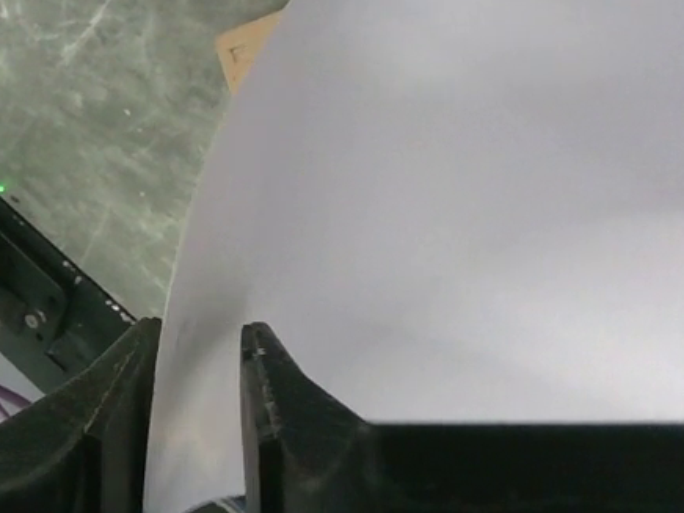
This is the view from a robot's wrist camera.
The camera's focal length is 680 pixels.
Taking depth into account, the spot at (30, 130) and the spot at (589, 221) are 302 mm apart.
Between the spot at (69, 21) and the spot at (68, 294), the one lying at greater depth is the spot at (68, 294).
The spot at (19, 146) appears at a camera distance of 383 mm.
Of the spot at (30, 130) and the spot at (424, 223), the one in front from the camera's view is the spot at (424, 223).
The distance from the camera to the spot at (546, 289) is 232 mm.
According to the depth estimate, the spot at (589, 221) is 229 mm from the camera.
